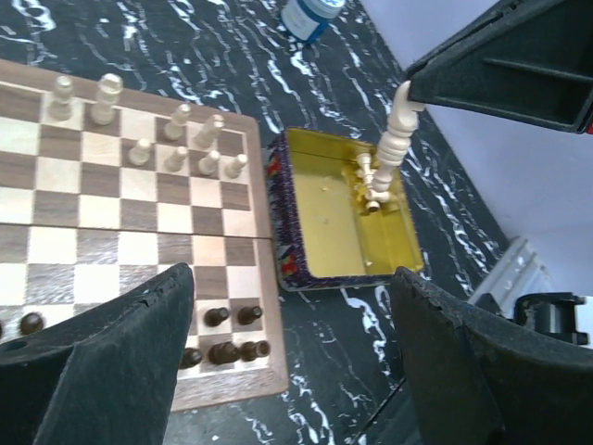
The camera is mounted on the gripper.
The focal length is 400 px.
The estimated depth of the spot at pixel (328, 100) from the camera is 23in.
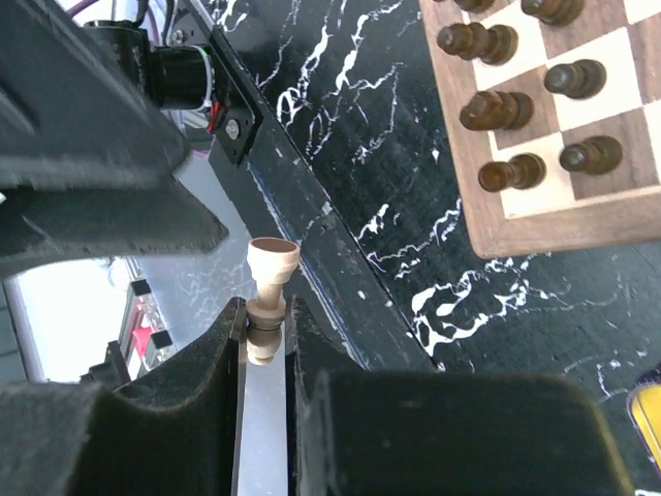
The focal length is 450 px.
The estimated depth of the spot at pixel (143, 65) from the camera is 15in.
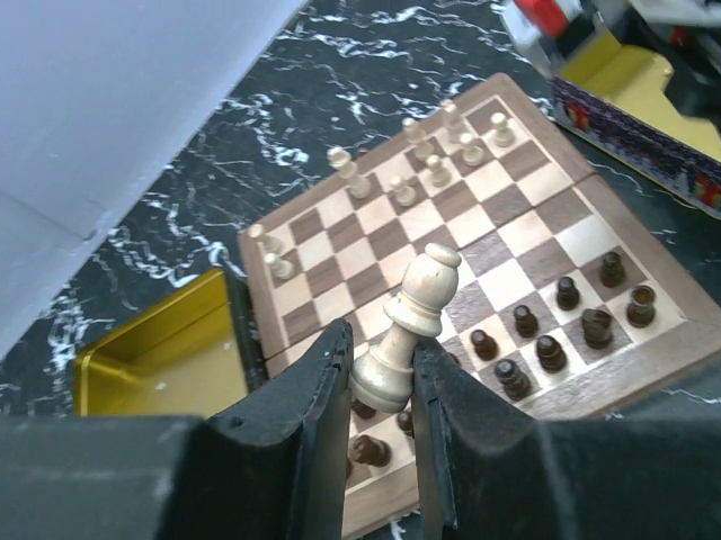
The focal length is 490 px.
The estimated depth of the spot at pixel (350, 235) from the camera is 16in.
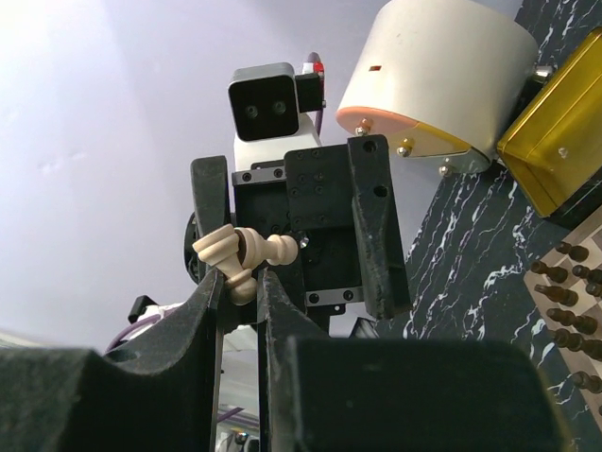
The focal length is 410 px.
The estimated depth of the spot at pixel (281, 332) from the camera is 3in.
